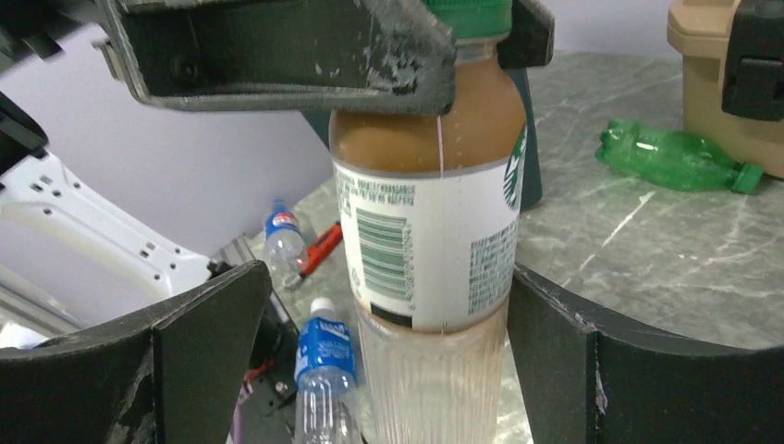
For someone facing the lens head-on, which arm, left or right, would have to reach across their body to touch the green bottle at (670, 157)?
Right.
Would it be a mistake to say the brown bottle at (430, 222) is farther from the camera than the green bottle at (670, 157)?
Yes.
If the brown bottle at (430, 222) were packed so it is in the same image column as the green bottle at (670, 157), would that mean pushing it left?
No.
